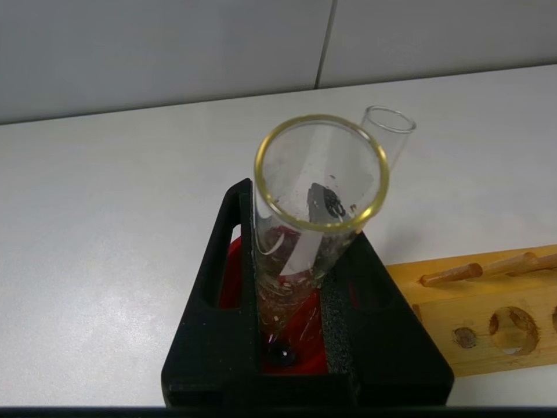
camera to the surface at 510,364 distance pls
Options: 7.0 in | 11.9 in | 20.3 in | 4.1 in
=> 7.0 in
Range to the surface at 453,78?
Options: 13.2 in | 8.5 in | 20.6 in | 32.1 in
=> 13.2 in
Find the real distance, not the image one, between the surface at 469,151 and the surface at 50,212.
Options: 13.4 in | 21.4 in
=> 13.4 in
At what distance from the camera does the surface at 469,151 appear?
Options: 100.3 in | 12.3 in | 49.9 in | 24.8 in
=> 12.3 in
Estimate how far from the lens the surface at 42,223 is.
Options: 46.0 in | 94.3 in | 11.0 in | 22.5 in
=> 11.0 in
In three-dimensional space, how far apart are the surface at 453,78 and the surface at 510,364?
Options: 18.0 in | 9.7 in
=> 9.7 in
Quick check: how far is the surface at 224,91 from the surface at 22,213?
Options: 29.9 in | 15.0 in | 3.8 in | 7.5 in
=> 7.5 in
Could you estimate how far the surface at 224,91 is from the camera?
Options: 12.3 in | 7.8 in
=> 12.3 in
